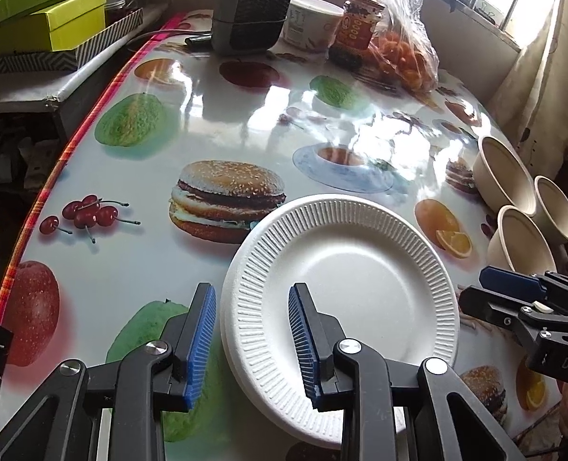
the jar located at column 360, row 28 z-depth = 0.374 m.
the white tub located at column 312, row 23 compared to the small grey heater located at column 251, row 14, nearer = The small grey heater.
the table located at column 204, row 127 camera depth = 0.268 m.
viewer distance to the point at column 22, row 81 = 0.263 m.
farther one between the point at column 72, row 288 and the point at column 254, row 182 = The point at column 254, row 182.
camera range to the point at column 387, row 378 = 0.067 m.
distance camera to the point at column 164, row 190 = 0.218 m.
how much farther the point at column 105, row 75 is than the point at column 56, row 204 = 0.200 m.
